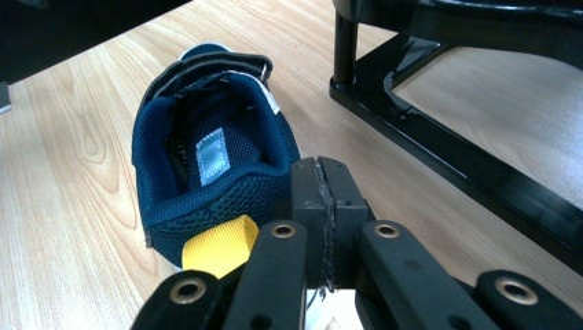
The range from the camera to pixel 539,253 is 7 inches.
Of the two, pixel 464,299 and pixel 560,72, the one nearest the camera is pixel 464,299.
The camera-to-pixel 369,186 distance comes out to 8 inches.
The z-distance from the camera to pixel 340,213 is 3 inches.
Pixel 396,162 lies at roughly 8 inches from the camera.
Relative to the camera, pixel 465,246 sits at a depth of 7 inches.
